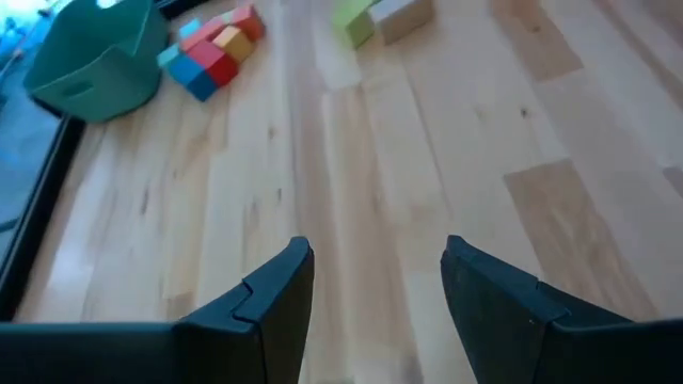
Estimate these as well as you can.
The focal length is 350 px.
**Question:** Is the gripper's left side, from the camera's view, the side facing the orange block @ (x=248, y=21)?
**Answer:** yes

**Question:** From the camera's view, which way, left or right, would the gripper need to slide to meet the red block @ (x=209, y=57)?
**Answer:** left

**Question:** Would you agree or disagree with calling it a mistake to say the red block @ (x=209, y=57) is left of the gripper from the camera's view?
**Answer:** disagree

